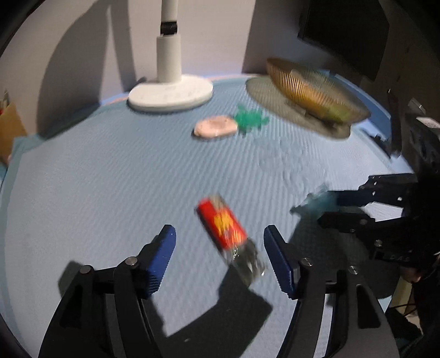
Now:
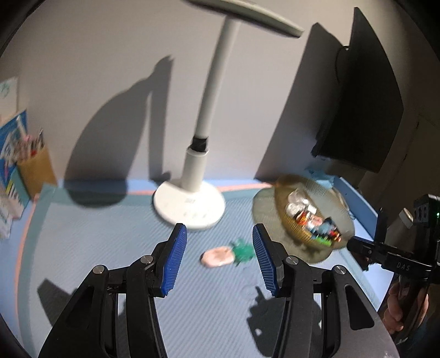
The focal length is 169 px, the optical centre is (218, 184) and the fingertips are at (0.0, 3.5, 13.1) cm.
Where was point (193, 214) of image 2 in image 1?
[175, 94]
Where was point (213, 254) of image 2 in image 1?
[209, 124]
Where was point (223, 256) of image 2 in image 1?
[223, 125]
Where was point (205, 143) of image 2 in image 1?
[176, 26]
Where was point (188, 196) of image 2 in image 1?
[168, 85]
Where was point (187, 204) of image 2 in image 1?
[167, 90]
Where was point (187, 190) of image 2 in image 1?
[166, 82]
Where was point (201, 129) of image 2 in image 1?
[168, 12]
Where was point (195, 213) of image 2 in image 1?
[178, 93]
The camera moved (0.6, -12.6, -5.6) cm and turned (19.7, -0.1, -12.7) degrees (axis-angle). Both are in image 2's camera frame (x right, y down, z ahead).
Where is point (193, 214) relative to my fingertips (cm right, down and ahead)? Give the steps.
Same point in image 1: (175, 94)
Lens distortion: too large to triangulate
Depth by eye ≈ 33.4 cm
Right of the camera ≈ -5.1 cm
Down from the camera ≈ 6.0 cm
From the fingertips = (right, down, depth) - fingertips = (-5.1, 6.0, 33.4) - (0.0, 3.5, 13.1) = (-5.1, 2.5, 20.3) cm
If I closed now, would that point be between the fingertips? no
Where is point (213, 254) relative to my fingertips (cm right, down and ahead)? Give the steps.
Same point in image 1: (209, 124)
Lens distortion: too large to triangulate
Depth by eye ≈ 27.4 cm
Right of the camera ≈ -0.9 cm
Down from the camera ≈ 12.1 cm
From the fingertips = (right, down, depth) - fingertips = (-0.9, 12.1, 27.4) - (0.0, 3.5, 13.1) = (-0.9, 8.6, 14.3) cm
If I closed now, would that point be between the fingertips? no
